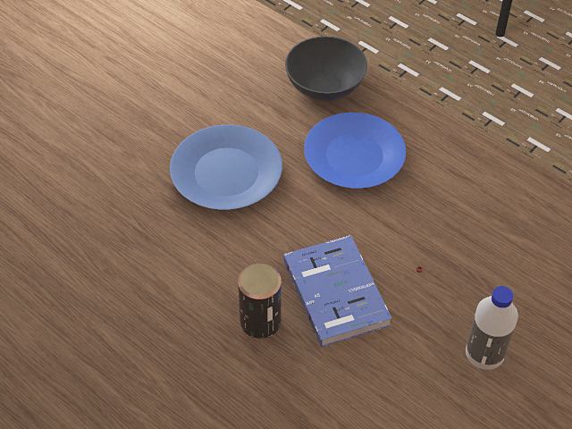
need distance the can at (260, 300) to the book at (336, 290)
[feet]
0.6ft.

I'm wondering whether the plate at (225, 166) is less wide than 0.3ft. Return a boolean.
False

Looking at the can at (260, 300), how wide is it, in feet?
0.2ft.

